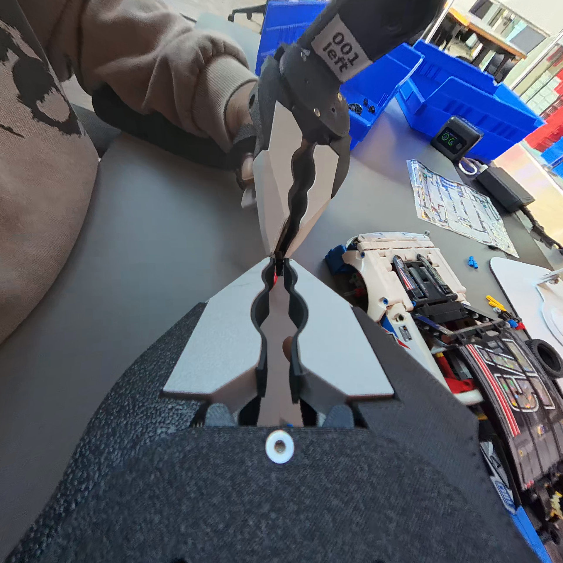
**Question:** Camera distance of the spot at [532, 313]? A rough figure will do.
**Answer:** 32 centimeters

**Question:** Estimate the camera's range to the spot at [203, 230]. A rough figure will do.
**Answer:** 23 centimeters

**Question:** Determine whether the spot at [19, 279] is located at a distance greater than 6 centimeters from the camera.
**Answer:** yes

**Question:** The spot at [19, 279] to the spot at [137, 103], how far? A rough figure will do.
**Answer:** 22 centimeters

